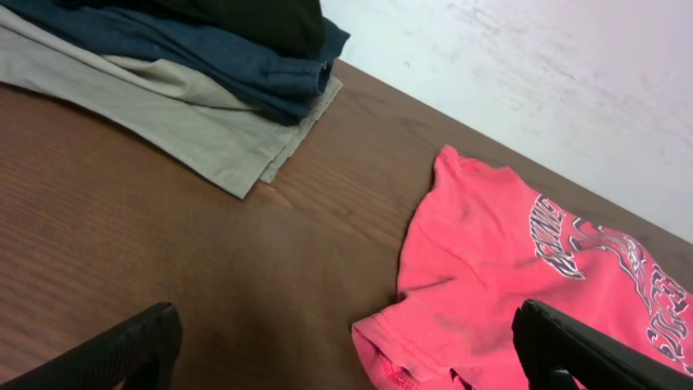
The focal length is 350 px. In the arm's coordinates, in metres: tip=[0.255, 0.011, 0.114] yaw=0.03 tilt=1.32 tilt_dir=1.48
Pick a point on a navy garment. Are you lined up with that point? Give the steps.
Navy garment: pixel (275, 81)
Where the gripper would land, going straight down: below the image
Offset right in the image ≈ -0.040 m
Offset up in the image ≈ 0.238 m
Image right, in the arm's axes = (cos(yaw), sin(yaw)) = (cos(0.03), sin(0.03)) = (1.000, 0.030)
Image up, in the arm's axes = (-sin(yaw), cos(yaw)) = (-0.030, 1.000)
Move = offset right × image right + offset up × image up = -0.040 × (1.000, 0.030) + 0.238 × (-0.030, 1.000) = (-0.047, 0.237) m
Target = tip + move = (0.255, 0.011) + (-0.047, 0.237) = (0.208, 0.248) m
Distance to move = √((-0.047)² + 0.237²) = 0.242 m
Lined up (within 0.02 m)? 0.242 ≥ 0.02, so no
